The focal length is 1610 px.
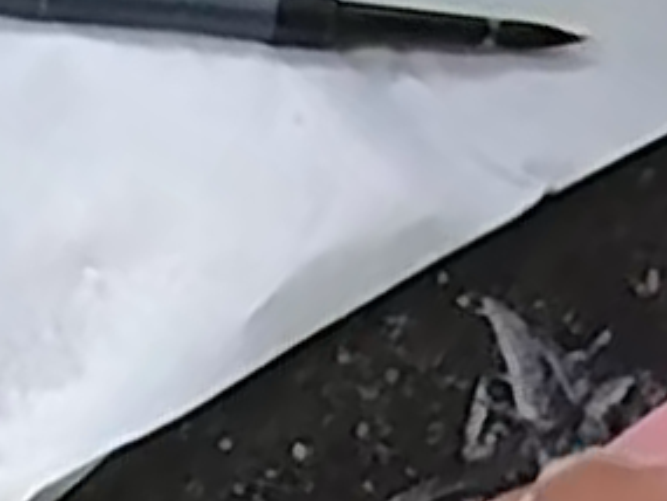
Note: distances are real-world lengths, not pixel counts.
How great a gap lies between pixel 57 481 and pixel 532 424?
2.76 inches

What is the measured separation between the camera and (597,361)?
0.248 m

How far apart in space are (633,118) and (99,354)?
92mm

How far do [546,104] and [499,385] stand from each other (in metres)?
0.046

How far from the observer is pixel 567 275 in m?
0.253

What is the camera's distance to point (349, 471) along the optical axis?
0.765 feet

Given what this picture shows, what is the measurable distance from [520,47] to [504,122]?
1.6cm

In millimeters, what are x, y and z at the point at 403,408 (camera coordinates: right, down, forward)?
(10, 23, 239)

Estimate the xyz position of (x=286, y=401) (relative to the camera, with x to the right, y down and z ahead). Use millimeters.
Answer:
(-7, 22, 236)

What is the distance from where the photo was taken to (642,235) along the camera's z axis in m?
0.259

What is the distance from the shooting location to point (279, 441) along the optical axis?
0.233m

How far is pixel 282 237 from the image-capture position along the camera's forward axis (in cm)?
23.8

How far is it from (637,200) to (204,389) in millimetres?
77

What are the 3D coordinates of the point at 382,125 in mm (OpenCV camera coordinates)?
(7, -19, 253)

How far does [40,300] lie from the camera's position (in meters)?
0.231

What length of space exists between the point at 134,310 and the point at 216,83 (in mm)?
41

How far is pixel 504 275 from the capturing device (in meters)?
0.251

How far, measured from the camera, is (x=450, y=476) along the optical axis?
23.5 centimetres
